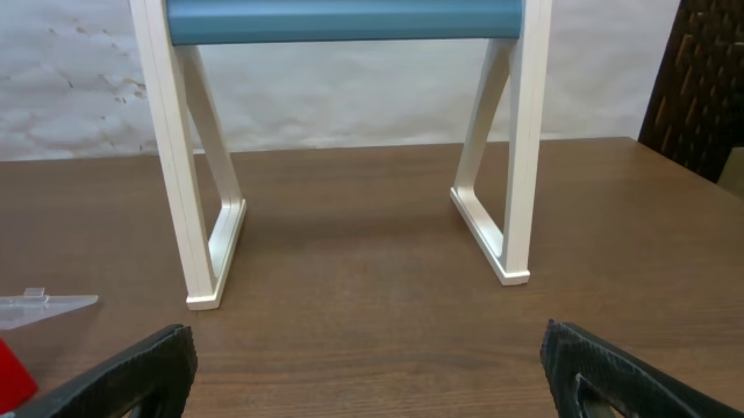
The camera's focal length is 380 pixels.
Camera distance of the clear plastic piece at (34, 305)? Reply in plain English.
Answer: Estimated at 13.1 inches.
